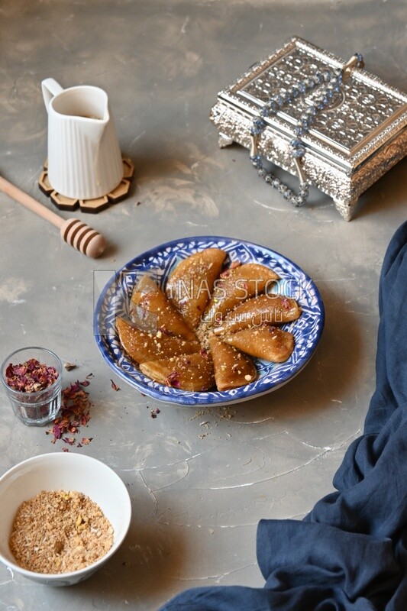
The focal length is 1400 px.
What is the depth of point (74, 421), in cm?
146.0
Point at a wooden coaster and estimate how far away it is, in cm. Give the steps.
Location: (89, 203)
Opposite edges: (44, 194), (129, 188)
Apparent size = √((129 − 44)² + (194 − 188)²) = 85 px
Physical size ≈ 10.2 cm
Depth = focal length × physical size ÷ apparent size = 1400 × 10.2 ÷ 85 = 168.0 cm
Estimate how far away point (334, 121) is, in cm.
165.2
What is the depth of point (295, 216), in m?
1.673
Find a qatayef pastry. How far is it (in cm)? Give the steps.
Location: (259, 313)
Opposite edges: (214, 325), (297, 304)
Apparent size = √((297 − 214)² + (325 − 304)²) = 86 px
Physical size ≈ 9.2 cm
Depth = focal length × physical size ÷ apparent size = 1400 × 9.2 ÷ 86 = 149.8 cm
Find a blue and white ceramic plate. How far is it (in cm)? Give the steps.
Location: (163, 270)
Opposite edges: (96, 316), (323, 318)
Apparent size = √((323 − 96)² + (318 − 316)²) = 227 px
Physical size ≈ 24.3 cm
Depth = focal length × physical size ÷ apparent size = 1400 × 24.3 ÷ 227 = 149.9 cm
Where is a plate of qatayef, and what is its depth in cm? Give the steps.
Location: (208, 321)
Opposite edges: (94, 325), (323, 316)
Apparent size = √((323 − 94)² + (325 − 316)²) = 229 px
Physical size ≈ 24.6 cm
Depth = focal length × physical size ÷ apparent size = 1400 × 24.6 ÷ 229 = 150.4 cm
